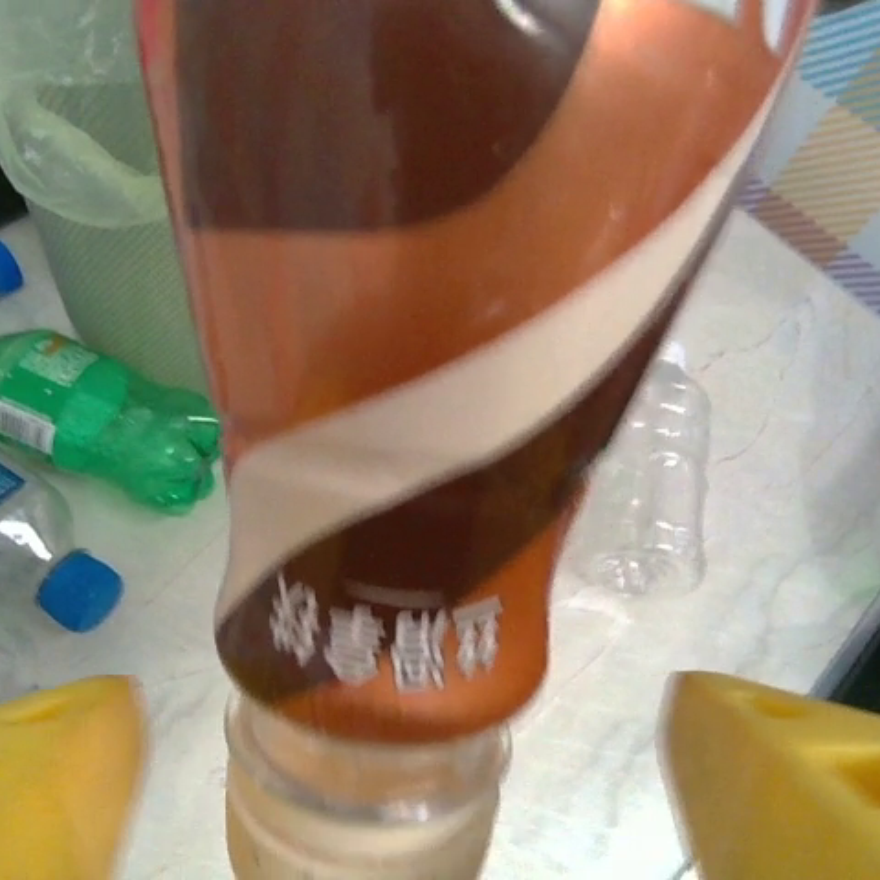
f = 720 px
**Question:** To tap the green bottle at (50, 398) on the edge nearest to the gripper, which edge should the gripper aim for, left or right as seen by the camera?
**Answer:** Right

**Question:** If a zoomed-in crop is centered on the green bottle at (50, 398) and I want it on the brown bottle at (450, 209) instead, which way do I slide the crop, right or left?
**Answer:** Right

